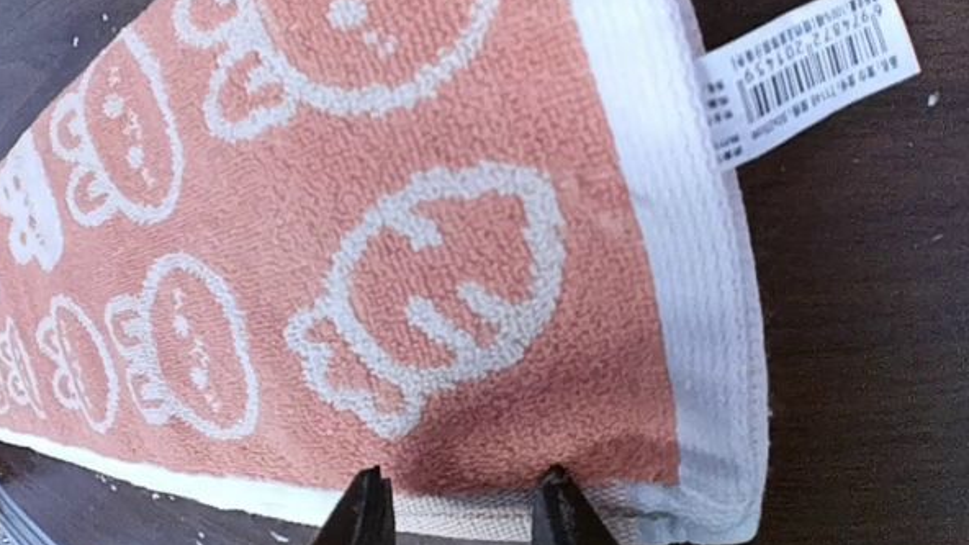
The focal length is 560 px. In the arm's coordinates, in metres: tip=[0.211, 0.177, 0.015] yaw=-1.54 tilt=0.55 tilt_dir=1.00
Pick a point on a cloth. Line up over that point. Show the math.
Cloth: pixel (385, 200)
Going straight down, the gripper lands at: (467, 487)
Gap right in the image ~ -0.012 m
Gap up in the image ~ 0.054 m
Image right, in the arm's axes = (cos(yaw), sin(yaw)) = (cos(-1.54), sin(-1.54)) = (0.031, -1.000)
Image up, in the arm's axes = (-sin(yaw), cos(yaw)) = (1.000, 0.031)
Move = gap right * image right + gap up * image up = -0.012 * (0.031, -1.000) + 0.054 * (1.000, 0.031) = (0.054, 0.014) m
Goal = tip + move = (0.211, 0.177) + (0.054, 0.014) = (0.265, 0.191) m
Distance to move = sqrt(0.054**2 + 0.014**2) = 0.056 m
Lined up to begin with (within 0.02 m)? 0.056 >= 0.02, so no
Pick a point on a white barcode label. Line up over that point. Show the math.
White barcode label: pixel (835, 51)
Going straight down, the gripper lands at: (467, 487)
Gap right in the image ~ 0.055 m
Gap up in the image ~ 0.076 m
Image right, in the arm's axes = (cos(yaw), sin(yaw)) = (cos(-1.54), sin(-1.54)) = (0.031, -1.000)
Image up, in the arm's axes = (-sin(yaw), cos(yaw)) = (1.000, 0.031)
Move = gap right * image right + gap up * image up = 0.055 * (0.031, -1.000) + 0.076 * (1.000, 0.031) = (0.078, -0.053) m
Goal = tip + move = (0.211, 0.177) + (0.078, -0.053) = (0.289, 0.124) m
Distance to move = sqrt(0.078**2 + (-0.053)**2) = 0.094 m
Lined up to begin with (within 0.02 m)? 0.094 >= 0.02, so no
